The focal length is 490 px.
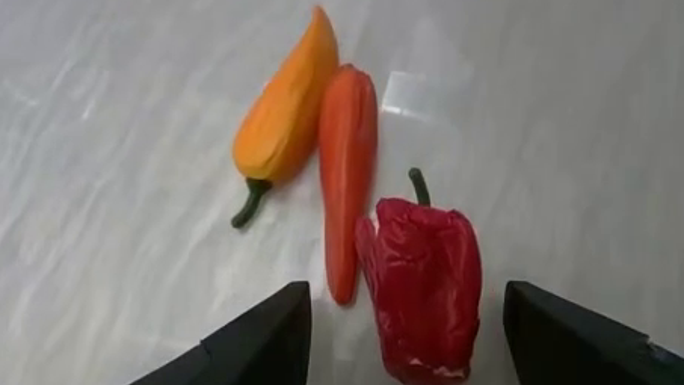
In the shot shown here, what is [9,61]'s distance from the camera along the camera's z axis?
150 millimetres

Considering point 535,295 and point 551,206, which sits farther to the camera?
point 551,206

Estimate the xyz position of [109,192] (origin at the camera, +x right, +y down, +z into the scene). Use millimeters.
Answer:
(-61, 0, 131)

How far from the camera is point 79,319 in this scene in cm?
11.9

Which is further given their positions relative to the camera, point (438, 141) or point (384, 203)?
point (438, 141)

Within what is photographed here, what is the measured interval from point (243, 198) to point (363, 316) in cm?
4.3

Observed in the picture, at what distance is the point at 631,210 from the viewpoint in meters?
0.114

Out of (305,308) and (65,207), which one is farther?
(65,207)

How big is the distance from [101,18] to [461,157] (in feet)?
0.374

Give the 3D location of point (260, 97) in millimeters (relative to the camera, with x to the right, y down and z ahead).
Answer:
(-20, -24, 125)

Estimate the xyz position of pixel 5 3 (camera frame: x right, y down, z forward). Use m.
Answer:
(-0.103, -0.058, 0.158)

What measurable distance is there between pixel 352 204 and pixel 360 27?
57 mm

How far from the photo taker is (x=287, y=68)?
126 mm

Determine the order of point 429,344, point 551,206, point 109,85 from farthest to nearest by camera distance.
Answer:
1. point 109,85
2. point 551,206
3. point 429,344

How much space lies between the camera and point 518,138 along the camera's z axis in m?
0.124

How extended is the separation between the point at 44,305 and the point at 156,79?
0.067m

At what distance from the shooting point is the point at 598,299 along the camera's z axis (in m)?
0.108

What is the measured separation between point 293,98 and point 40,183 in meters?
0.073

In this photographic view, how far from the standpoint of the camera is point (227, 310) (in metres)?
0.116

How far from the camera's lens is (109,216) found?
12.8cm

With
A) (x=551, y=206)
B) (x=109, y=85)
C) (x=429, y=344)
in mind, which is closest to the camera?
(x=429, y=344)

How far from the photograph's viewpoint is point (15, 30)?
0.154 meters
